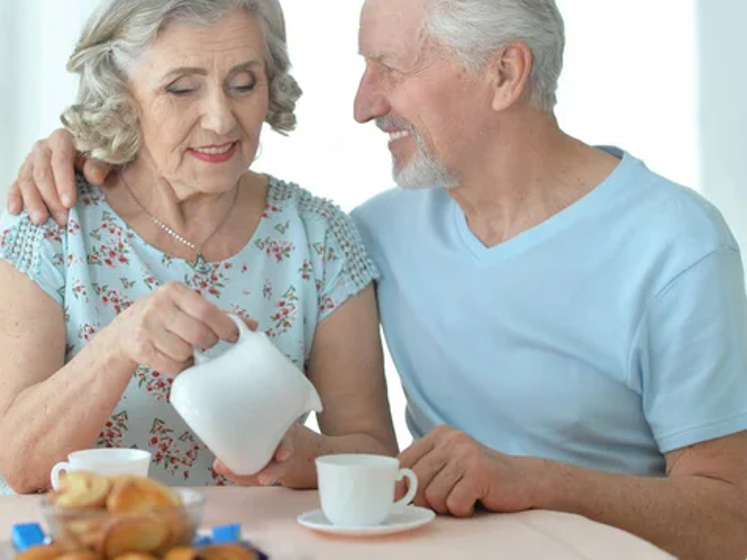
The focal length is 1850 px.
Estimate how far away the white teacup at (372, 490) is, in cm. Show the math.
Edge pixels: (317, 486), (418, 486)
True size ≈ 10.0 cm
Apparent size = 418 - 317 = 101 px
Depth = focal length · true size / apparent size = 1850 · 10.0 / 101 = 183.2 cm
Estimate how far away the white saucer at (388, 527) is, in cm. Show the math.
Edge pixels: (298, 524), (434, 519)
True size ≈ 13.8 cm
Apparent size = √((434 - 298)² + (524 - 519)²) = 136 px
Depth = focal length · true size / apparent size = 1850 · 13.8 / 136 = 187.7 cm
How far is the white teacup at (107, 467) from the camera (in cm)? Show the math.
Edge pixels: (51, 470), (151, 459)
True size ≈ 10.1 cm
Apparent size = √((151 - 51)² + (470 - 459)²) = 101 px
Depth = focal length · true size / apparent size = 1850 · 10.1 / 101 = 185.0 cm
